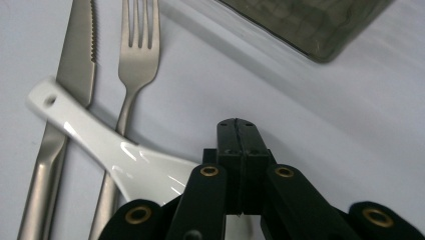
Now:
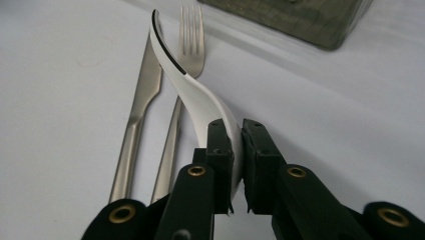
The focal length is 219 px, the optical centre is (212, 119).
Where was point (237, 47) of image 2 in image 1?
[205, 43]
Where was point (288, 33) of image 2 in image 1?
[273, 32]
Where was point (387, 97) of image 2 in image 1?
[381, 134]
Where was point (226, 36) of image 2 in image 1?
[190, 24]
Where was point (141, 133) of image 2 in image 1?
[63, 169]
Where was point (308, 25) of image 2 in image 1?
[302, 28]
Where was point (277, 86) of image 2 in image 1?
[257, 108]
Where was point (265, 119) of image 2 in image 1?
hidden
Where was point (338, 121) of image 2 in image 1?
[327, 163]
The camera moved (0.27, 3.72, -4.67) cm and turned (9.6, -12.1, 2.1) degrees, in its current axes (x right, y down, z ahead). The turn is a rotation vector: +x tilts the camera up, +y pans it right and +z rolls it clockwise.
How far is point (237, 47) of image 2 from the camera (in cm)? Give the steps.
Match in image 1: (205, 43)
Lens distortion: small
With the camera's turn undone = (205, 43) rotated by (-9.6, 12.1, -2.1) degrees = (249, 81)
Parallax in y = 81 - 47 = 34 px
Pixels from centre = 81 - 119 = -38 px
Depth = (focal length * move down - pixels from centre * move ahead) / parallax = (219 * 3.72 - (-38) * (-4.67)) / 34 = (814.68 - 177.46) / 34 = 637.22 / 34 = 18.7 cm
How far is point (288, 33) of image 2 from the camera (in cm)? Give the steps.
Match in image 1: (273, 32)
Lens distortion: small
With the camera's turn undone = (273, 32) rotated by (-9.6, 12.1, -2.1) degrees = (319, 64)
Parallax in x = 319 - 288 = 31 px
Pixels from centre = 319 - 212 = 107 px
Depth = (focal length * move right - pixels from centre * move ahead) / parallax = (219 * 0.27 - 107 * (-4.67)) / 31 = (59.13 - (-499.69)) / 31 = 558.82 / 31 = 18.0 cm
